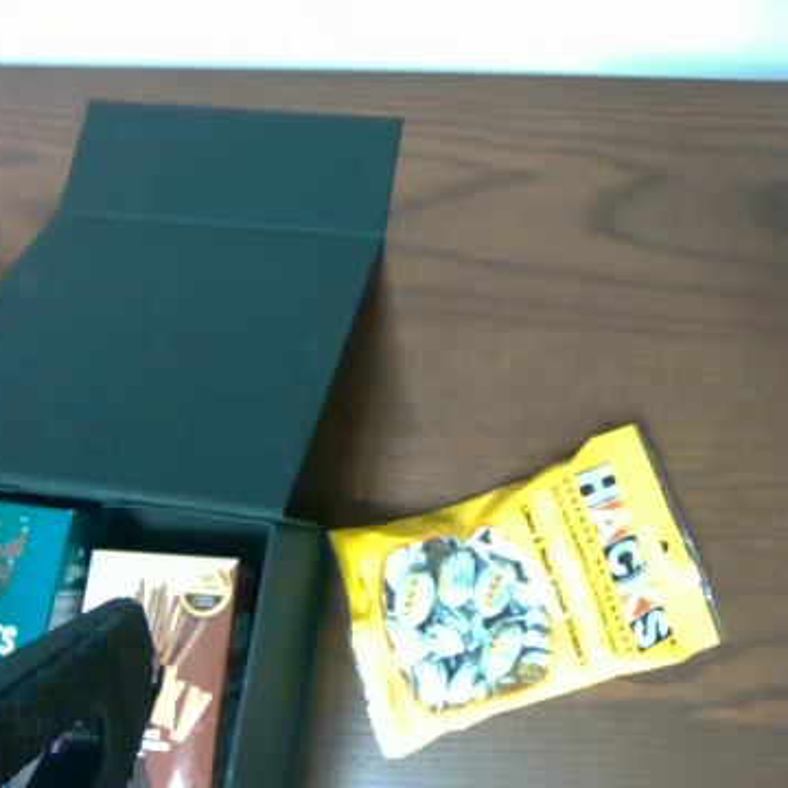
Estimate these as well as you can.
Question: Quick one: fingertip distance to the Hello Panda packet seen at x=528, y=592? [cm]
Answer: 24.9

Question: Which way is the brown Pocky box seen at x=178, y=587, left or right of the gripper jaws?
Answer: left

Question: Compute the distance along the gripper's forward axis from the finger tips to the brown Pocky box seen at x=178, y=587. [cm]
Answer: 19.7

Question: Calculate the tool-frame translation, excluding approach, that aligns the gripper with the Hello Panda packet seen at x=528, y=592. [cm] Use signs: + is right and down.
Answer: 1.9, 15.4

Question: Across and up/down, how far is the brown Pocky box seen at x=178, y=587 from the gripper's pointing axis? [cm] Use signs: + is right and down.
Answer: -14.9, 15.7

